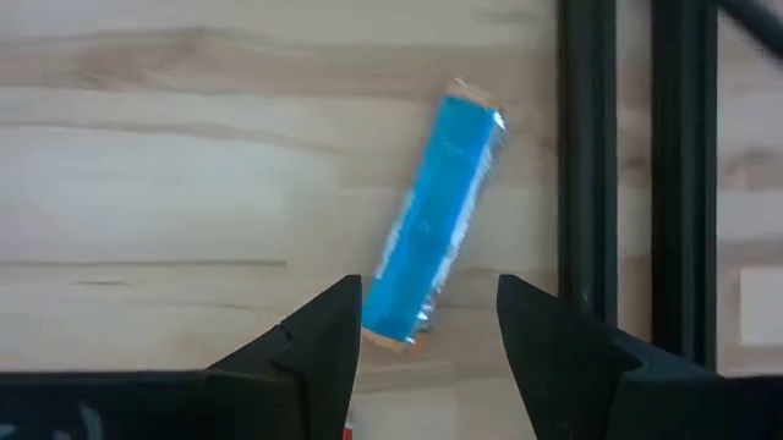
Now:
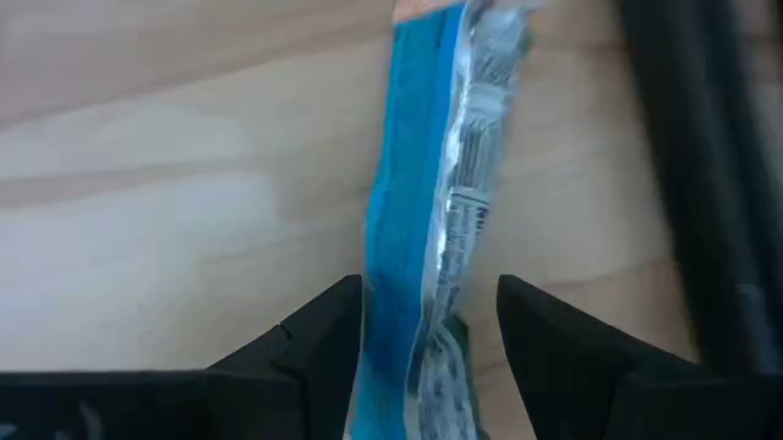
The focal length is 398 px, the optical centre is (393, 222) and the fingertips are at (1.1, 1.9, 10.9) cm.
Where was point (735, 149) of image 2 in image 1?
[599, 210]
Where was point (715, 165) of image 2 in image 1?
[587, 218]
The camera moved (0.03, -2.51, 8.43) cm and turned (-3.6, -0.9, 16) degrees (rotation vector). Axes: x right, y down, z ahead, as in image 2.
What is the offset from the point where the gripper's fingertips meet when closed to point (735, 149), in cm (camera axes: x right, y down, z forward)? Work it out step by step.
Same point in image 1: (599, 210)
Lens distortion: small
Corrected for the turn = (599, 210) rotated by (3.6, 0.9, -16) degrees = (594, 127)
Shift in x = 594 - 735 = -141 px
Pixels from centre = 594 - 393 = 201 px
Depth = (focal length * move right - pixels from centre * move ahead) / shift = (398 * 0.03 - 201 * 8.43) / (-141) = (11.94 - 1694.43) / (-141) = -1682.49 / (-141) = 11.9 cm
Right of the camera: about 10.4 cm
Down from the camera: about -2.2 cm
From the fingertips = (right, down, depth) - fingertips = (10.4, -2.2, 11.9) - (1.1, 1.9, 10.9) = (9.3, -4.1, 1.0) cm
Between the fingers? no
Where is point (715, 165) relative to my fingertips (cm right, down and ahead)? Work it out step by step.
Same point in image 1: (587, 218)
Lens distortion: small
Corrected for the turn = (587, 218) rotated by (3.6, 0.9, -16) degrees = (584, 138)
Shift in x = 584 - 715 = -131 px
Pixels from centre = 584 - 393 = 191 px
Depth = (focal length * move right - pixels from centre * move ahead) / shift = (398 * 0.03 - 191 * 8.43) / (-131) = (11.94 - 1610.13) / (-131) = -1598.19 / (-131) = 12.2 cm
Right of the camera = (x - centre x) * depth / focal length = (715 - 393) * 12.2 / 398 = 9.9 cm
Down from the camera = (y - centre y) * depth / focal length = (165 - 222) * 12.2 / 398 = -1.7 cm
From the fingertips = (right, down, depth) - fingertips = (9.9, -1.7, 12.2) - (1.1, 1.9, 10.9) = (8.8, -3.6, 1.3) cm
Between the fingers? no
